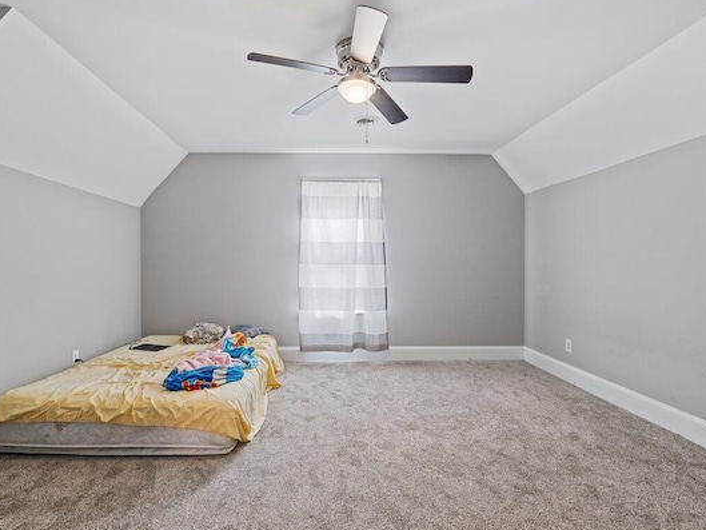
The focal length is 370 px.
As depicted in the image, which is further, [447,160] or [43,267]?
[447,160]

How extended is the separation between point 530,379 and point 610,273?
1.25m

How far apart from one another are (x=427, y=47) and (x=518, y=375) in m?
3.19

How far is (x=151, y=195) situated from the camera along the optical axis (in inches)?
163

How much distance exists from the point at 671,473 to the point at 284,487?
2.14 metres

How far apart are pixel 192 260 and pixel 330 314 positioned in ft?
5.64

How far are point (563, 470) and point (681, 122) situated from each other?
231cm

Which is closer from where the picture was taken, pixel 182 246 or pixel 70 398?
pixel 70 398

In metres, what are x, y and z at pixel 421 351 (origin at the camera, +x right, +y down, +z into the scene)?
(0.78, 1.01, 4.44)

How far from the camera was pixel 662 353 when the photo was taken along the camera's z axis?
9.30ft

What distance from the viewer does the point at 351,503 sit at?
1.84 m

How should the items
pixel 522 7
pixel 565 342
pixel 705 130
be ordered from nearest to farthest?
1. pixel 522 7
2. pixel 705 130
3. pixel 565 342

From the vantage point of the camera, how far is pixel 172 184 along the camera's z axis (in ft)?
13.7

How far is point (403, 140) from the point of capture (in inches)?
155

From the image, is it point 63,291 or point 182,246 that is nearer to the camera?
point 63,291

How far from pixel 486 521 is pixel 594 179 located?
3010mm

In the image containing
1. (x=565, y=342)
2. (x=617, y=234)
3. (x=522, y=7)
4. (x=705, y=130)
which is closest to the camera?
(x=522, y=7)

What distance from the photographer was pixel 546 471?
218 centimetres

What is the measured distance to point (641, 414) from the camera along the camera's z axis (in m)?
2.96

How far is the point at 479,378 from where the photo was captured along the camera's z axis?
12.5 feet

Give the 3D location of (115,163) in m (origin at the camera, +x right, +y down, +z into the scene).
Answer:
(-2.20, -0.94, 3.27)

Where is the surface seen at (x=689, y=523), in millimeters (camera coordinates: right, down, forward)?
(1504, 1163, 1809)

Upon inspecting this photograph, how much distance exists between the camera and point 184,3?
175cm
